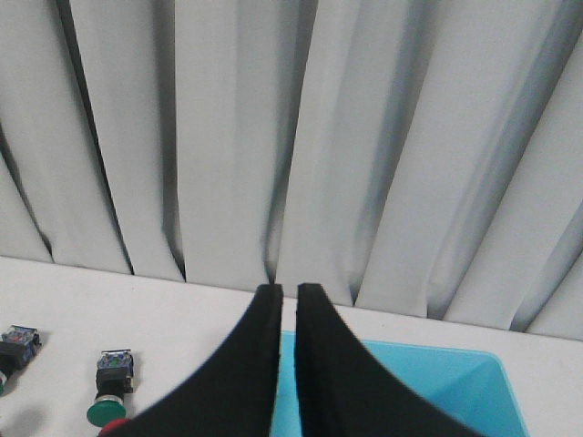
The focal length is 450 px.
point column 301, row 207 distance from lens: 516 mm
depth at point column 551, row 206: 470 mm
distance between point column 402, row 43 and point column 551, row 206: 233 mm
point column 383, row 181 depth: 508 mm
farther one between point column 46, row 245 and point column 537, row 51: point column 46, row 245
